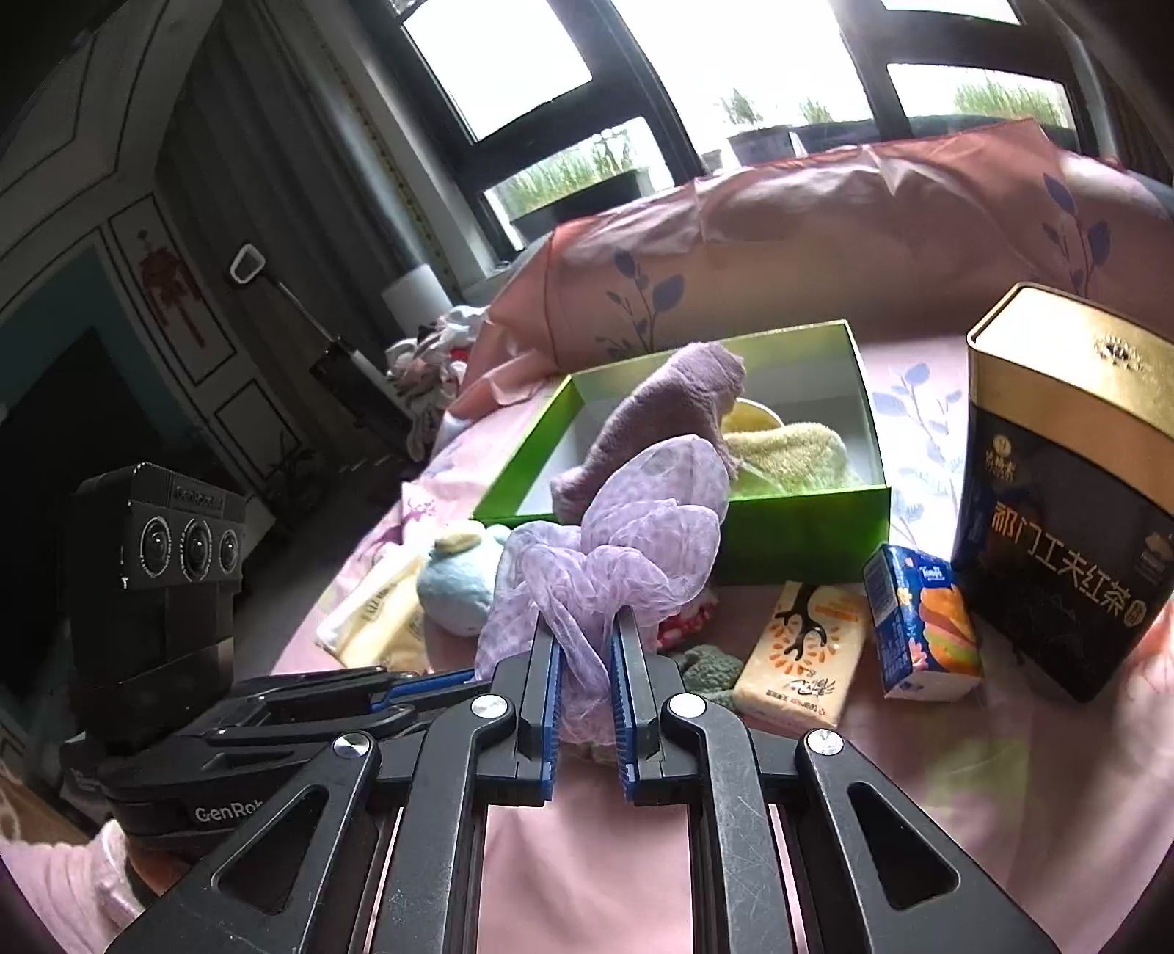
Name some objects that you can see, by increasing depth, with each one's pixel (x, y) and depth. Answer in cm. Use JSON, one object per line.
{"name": "blue tissue pack", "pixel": [927, 650], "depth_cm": 13.8}
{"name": "yellow tissue pack", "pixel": [799, 674], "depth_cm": 17.7}
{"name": "dark green plush toy", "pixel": [709, 672], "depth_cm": 20.4}
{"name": "light blue plush toy", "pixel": [456, 584], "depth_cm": 23.9}
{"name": "purple towel", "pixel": [691, 393], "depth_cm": 24.5}
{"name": "yellow towel", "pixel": [798, 457], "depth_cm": 25.2}
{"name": "yellow tissue pack", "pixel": [380, 621], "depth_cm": 30.2}
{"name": "green box", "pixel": [813, 372], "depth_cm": 33.6}
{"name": "plant pot", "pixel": [759, 145], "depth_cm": 86.1}
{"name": "plant pot", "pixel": [631, 185], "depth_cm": 104.3}

